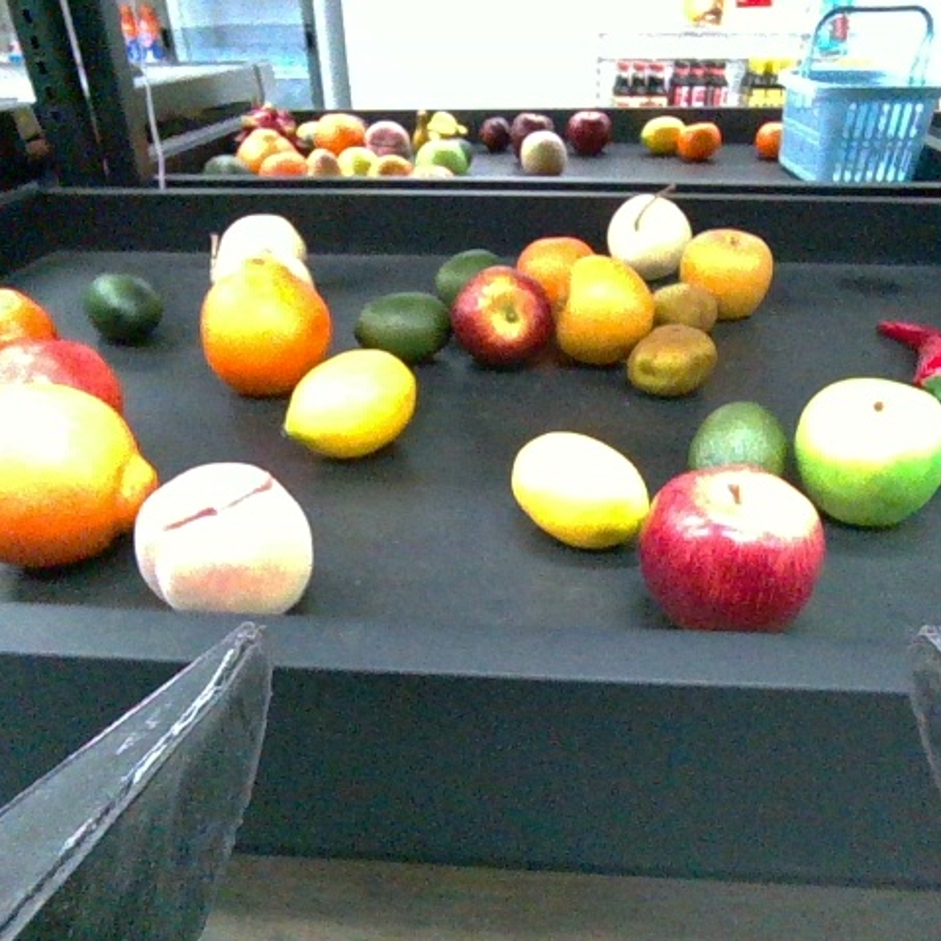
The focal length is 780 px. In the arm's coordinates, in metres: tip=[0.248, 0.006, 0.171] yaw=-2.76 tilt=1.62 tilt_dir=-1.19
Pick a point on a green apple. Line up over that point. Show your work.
Green apple: at (873, 447)
Where the gripper would land: below the image
Error right in the image ~ 0.183 m
Error up in the image ~ 0.308 m
Image right, in the arm's axes = (cos(yaw), sin(yaw)) = (cos(-2.76), sin(-2.76)) = (-0.928, -0.372)
Image up, in the arm's axes = (-sin(yaw), cos(yaw)) = (0.372, -0.928)
Move = error right * image right + error up * image up = 0.183 * (-0.928, -0.372) + 0.308 * (0.372, -0.928) = (-0.055, -0.354) m
New position = tip + move = (0.248, 0.006) + (-0.055, -0.354) = (0.193, -0.348) m
Length of the move = sqrt((-0.055)**2 + (-0.354)**2) = 0.358 m
Lined up before the move (within 0.02 m)? 0.358 >= 0.02, so no
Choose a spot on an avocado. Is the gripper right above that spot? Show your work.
Avocado: at (740, 438)
Where the gripper would land: below the image
Error right in the image ~ 0.120 m
Error up in the image ~ 0.347 m
Image right, in the arm's axes = (cos(yaw), sin(yaw)) = (cos(-2.76), sin(-2.76)) = (-0.928, -0.372)
Image up, in the arm's axes = (-sin(yaw), cos(yaw)) = (0.372, -0.928)
Move = error right * image right + error up * image up = 0.120 * (-0.928, -0.372) + 0.347 * (0.372, -0.928) = (0.018, -0.367) m
New position = tip + move = (0.248, 0.006) + (0.018, -0.367) = (0.266, -0.361) m
Length of the move = sqrt(0.018**2 + (-0.367)**2) = 0.367 m
Lined up (within 0.02 m)? 0.367 >= 0.02, so no
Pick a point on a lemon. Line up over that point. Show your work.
Lemon: at (579, 489)
Where the gripper would land: below the image
Error right in the image ~ 0.020 m
Error up in the image ~ 0.286 m
Image right, in the arm's axes = (cos(yaw), sin(yaw)) = (cos(-2.76), sin(-2.76)) = (-0.928, -0.372)
Image up, in the arm's axes = (-sin(yaw), cos(yaw)) = (0.372, -0.928)
Move = error right * image right + error up * image up = 0.020 * (-0.928, -0.372) + 0.286 * (0.372, -0.928) = (0.088, -0.273) m
New position = tip + move = (0.248, 0.006) + (0.088, -0.273) = (0.336, -0.267) m
Length of the move = sqrt(0.088**2 + (-0.273)**2) = 0.287 m
Lined up before the move (within 0.02 m)? 0.287 >= 0.02, so no
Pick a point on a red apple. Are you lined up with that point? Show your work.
Red apple: at (734, 547)
Where the gripper would land: below the image
Error right in the image ~ 0.079 m
Error up in the image ~ 0.199 m
Image right, in the arm's axes = (cos(yaw), sin(yaw)) = (cos(-2.76), sin(-2.76)) = (-0.928, -0.372)
Image up, in the arm's axes = (-sin(yaw), cos(yaw)) = (0.372, -0.928)
Move = error right * image right + error up * image up = 0.079 * (-0.928, -0.372) + 0.199 * (0.372, -0.928) = (0.001, -0.214) m
New position = tip + move = (0.248, 0.006) + (0.001, -0.214) = (0.249, -0.208) m
Length of the move = sqrt(0.001**2 + (-0.214)**2) = 0.214 m
Lined up (within 0.02 m)? 0.214 >= 0.02, so no
